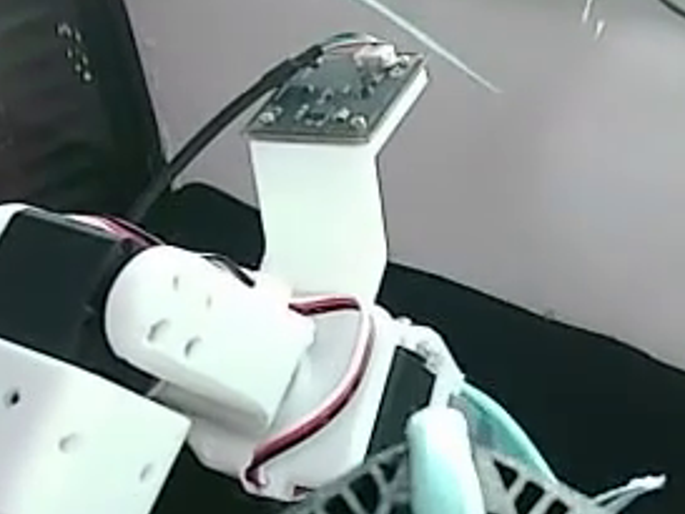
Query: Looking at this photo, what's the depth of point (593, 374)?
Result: About 0.663m
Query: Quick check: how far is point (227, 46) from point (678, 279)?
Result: About 0.381m
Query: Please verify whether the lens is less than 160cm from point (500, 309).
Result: Yes
